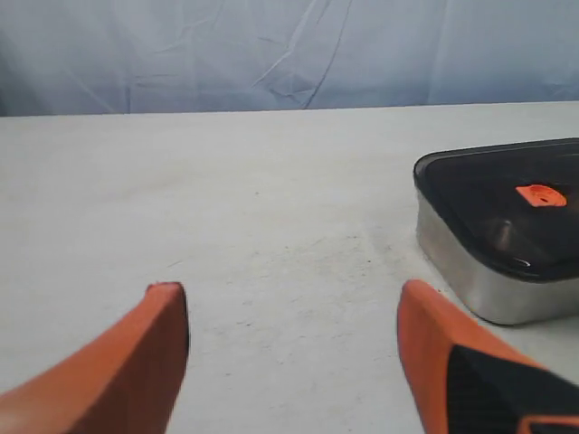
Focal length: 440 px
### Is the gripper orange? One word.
Yes

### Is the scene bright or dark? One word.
Bright

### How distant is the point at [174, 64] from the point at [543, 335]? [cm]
62.3

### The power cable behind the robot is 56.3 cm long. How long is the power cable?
The power cable is 56.3 cm long.

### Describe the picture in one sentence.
Two orange gripper fingers reach over a pale surface, with a silver and black object at the right and a pale bluish sheet-like backdrop behind.

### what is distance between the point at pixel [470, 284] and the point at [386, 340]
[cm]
7.7

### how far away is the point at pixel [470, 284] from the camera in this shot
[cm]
34.1

